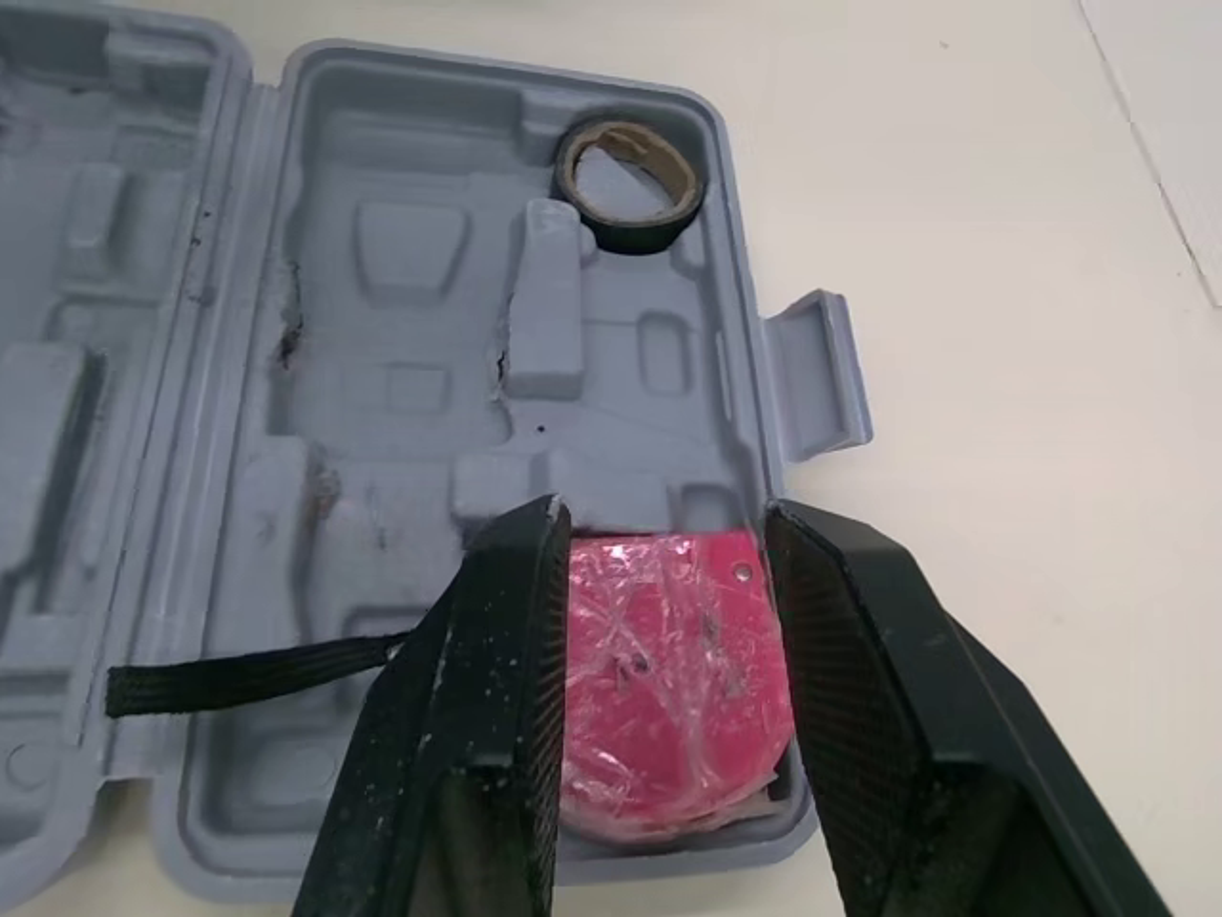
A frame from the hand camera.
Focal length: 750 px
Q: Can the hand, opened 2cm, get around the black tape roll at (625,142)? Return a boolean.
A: false
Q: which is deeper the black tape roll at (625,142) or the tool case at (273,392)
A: the black tape roll
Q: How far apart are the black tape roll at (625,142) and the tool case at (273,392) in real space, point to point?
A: 12.0cm
